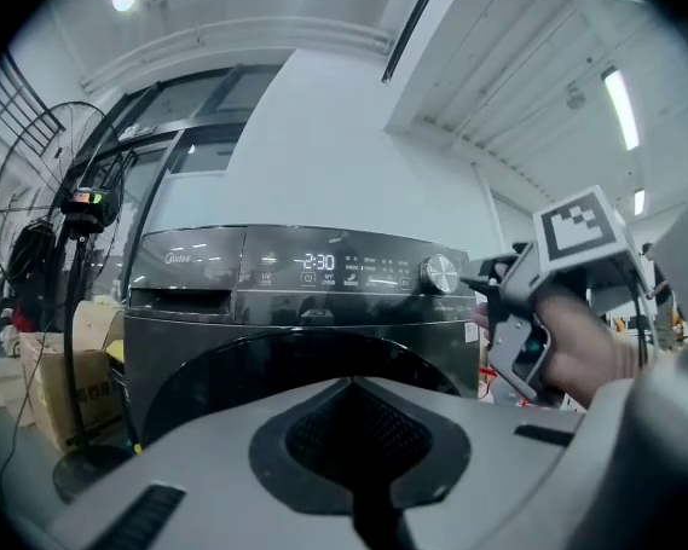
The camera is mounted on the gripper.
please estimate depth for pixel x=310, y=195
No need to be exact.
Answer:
110 centimetres, roughly.
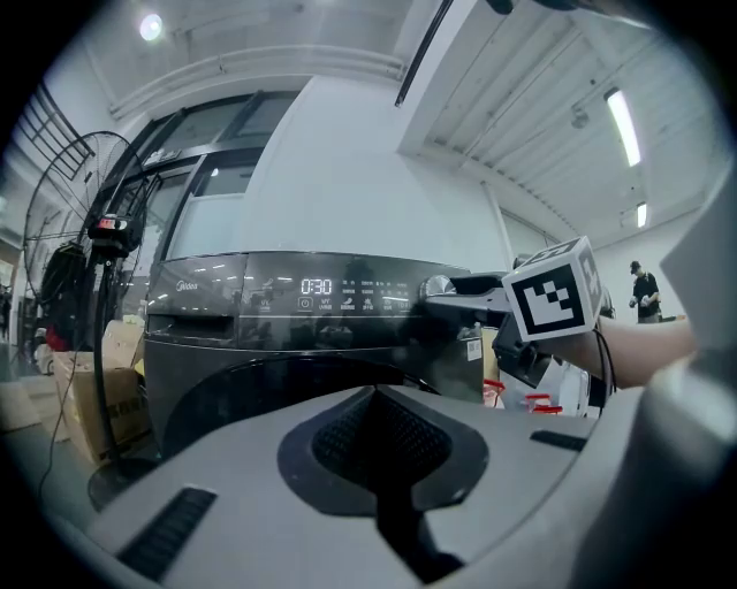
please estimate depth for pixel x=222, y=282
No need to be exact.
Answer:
19 centimetres, roughly.
